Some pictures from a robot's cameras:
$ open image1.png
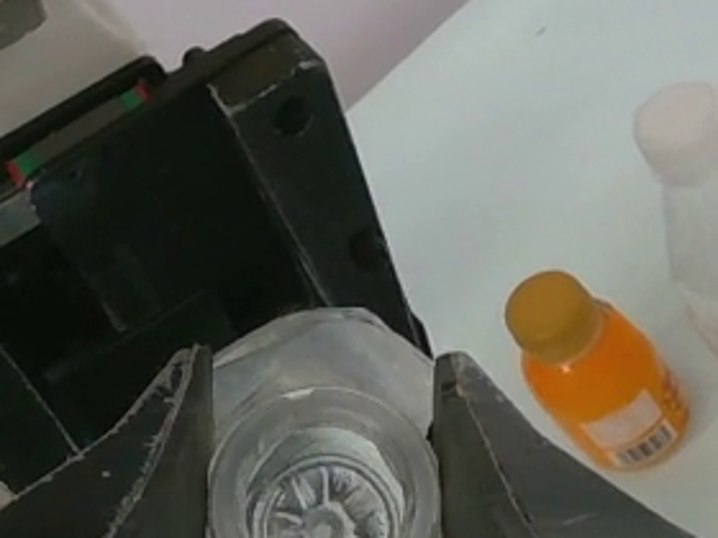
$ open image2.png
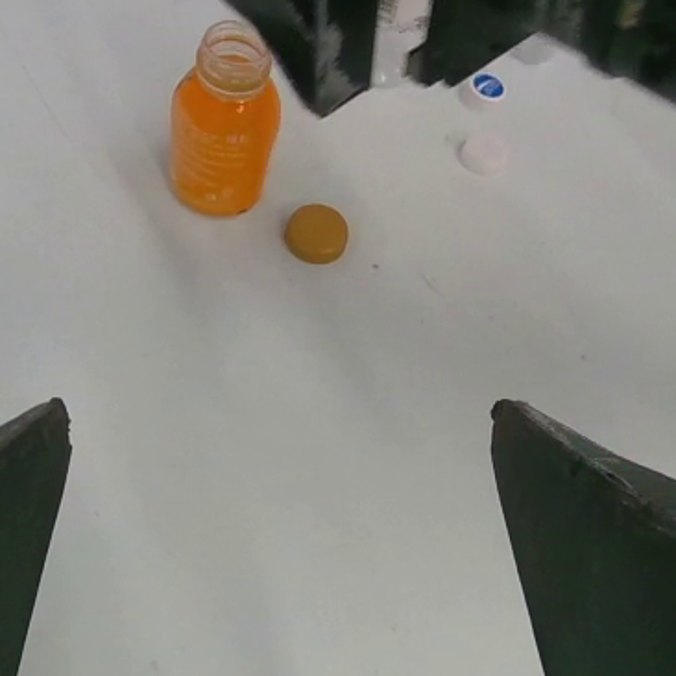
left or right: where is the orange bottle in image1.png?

right

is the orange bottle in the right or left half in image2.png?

left

